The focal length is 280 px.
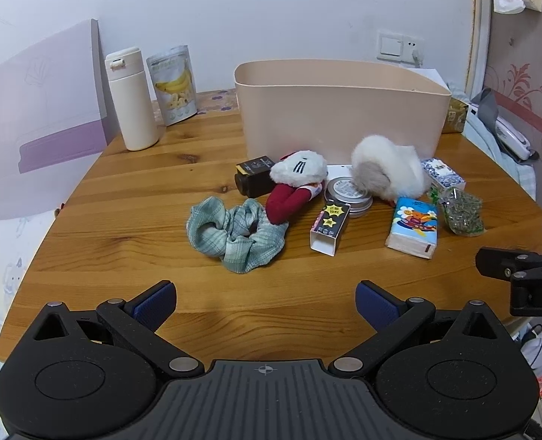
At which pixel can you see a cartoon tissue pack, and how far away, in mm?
(413, 228), 240 mm

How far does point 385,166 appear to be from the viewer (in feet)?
0.878

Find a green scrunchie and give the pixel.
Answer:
(235, 235)

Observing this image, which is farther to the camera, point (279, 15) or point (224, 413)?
point (279, 15)

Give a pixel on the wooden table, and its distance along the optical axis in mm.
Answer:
[136, 211], 309 mm

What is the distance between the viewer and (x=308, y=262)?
0.802ft

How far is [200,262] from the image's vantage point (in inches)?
9.79

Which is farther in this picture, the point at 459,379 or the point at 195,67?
the point at 195,67

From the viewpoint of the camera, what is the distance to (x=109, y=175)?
38.0cm

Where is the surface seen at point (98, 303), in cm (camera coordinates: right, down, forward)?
(-15.7, 7.7, 21.1)

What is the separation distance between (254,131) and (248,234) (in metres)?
0.127

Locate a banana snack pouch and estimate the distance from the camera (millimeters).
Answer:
[175,86], 490 millimeters

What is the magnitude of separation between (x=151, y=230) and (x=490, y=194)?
45.2 centimetres

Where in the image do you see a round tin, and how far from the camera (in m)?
[348,196], 0.282 m

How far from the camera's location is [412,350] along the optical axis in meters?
0.062

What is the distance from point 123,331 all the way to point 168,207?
0.835 ft

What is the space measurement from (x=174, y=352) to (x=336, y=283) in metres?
0.180

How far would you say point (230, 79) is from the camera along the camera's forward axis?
0.691 metres

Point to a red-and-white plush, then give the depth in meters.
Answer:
[295, 185], 0.274 meters

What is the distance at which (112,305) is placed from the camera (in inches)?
3.50

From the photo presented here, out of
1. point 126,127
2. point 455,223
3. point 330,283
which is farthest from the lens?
point 126,127

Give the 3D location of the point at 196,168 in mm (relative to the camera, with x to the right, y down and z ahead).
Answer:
(-103, -71, 376)

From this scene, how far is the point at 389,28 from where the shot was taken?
2.032 ft
